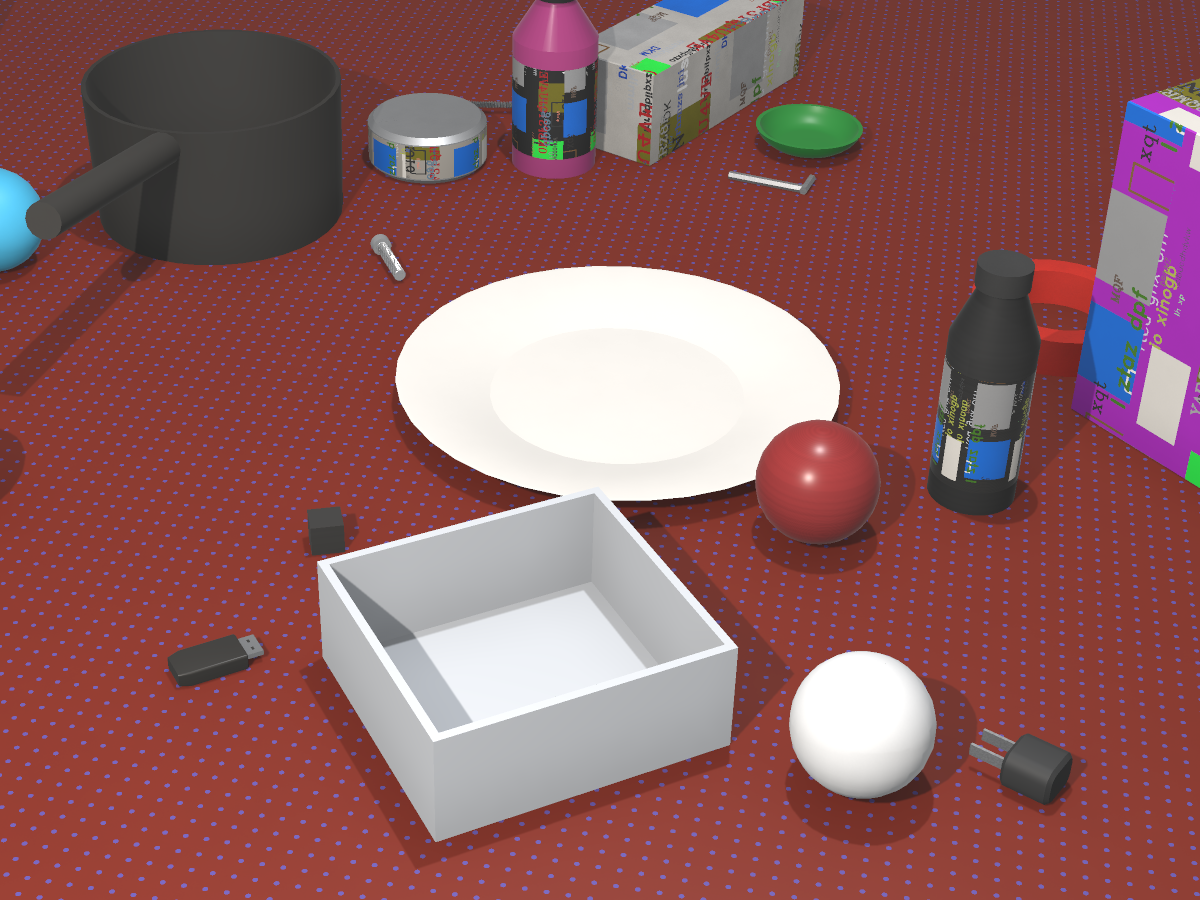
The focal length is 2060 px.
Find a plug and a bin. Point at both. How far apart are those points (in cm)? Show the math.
Plug: pixel (1027, 765), depth ≈ 94.2 cm
Bin: pixel (519, 646), depth ≈ 102.9 cm
Offset across the image ≈ 24.0 cm
Depth offset = 102.9 − 94.2 = 8.7 cm
Straight-line distance = √(offset across the image² + depth offset²) = √(24.0² + 8.7²) = 25.5 cm
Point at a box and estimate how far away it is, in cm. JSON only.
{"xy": [689, 70], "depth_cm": 149.0}
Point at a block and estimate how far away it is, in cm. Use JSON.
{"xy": [326, 530], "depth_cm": 108.4}
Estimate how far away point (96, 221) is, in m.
1.397
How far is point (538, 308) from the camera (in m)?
1.294
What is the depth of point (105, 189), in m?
1.202
